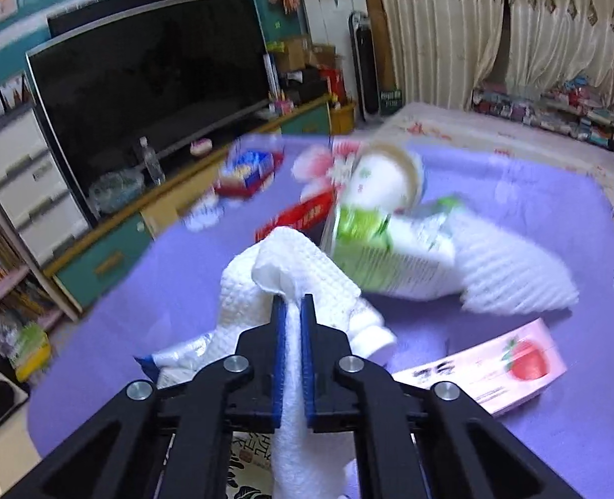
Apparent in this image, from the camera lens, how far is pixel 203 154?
4.884 ft

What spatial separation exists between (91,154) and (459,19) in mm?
2737

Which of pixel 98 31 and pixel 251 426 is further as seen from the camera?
pixel 98 31

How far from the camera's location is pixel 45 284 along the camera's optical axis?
3.202 ft

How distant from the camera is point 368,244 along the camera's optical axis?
0.199 metres

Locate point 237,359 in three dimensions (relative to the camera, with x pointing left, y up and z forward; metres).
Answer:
(0.019, -0.031, 0.080)

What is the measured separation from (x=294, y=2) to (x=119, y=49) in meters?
1.441

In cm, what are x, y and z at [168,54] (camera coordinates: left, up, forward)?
(73.4, 103.5, 128.3)

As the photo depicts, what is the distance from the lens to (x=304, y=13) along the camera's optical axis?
1.931m

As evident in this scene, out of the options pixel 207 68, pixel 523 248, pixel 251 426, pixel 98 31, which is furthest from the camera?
pixel 207 68

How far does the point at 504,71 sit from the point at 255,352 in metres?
2.858

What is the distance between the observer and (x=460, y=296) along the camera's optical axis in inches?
9.58

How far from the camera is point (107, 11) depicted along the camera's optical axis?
946mm

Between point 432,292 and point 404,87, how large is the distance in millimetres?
2794

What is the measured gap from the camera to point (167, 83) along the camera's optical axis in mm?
1358

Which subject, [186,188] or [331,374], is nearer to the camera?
[331,374]

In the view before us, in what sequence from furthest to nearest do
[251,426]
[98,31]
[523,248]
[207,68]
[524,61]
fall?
[524,61]
[207,68]
[98,31]
[523,248]
[251,426]

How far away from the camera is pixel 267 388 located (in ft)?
0.241

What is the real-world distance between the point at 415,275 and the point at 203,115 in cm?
175.1

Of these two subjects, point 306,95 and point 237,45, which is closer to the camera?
point 237,45

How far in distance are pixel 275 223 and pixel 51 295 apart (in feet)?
4.291

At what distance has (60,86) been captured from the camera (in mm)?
888

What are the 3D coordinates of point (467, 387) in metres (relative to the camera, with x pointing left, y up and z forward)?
(-0.096, -0.083, 0.152)
